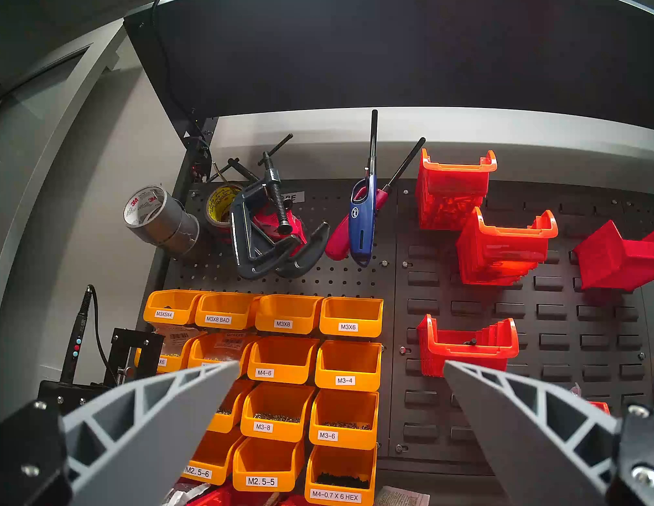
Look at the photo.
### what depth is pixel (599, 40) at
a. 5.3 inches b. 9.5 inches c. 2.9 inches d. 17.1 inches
d. 17.1 inches

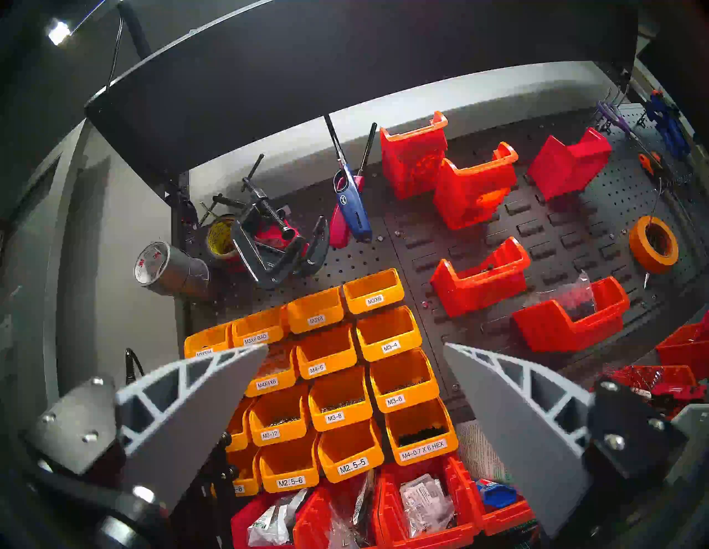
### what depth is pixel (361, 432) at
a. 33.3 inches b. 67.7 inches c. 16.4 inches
c. 16.4 inches

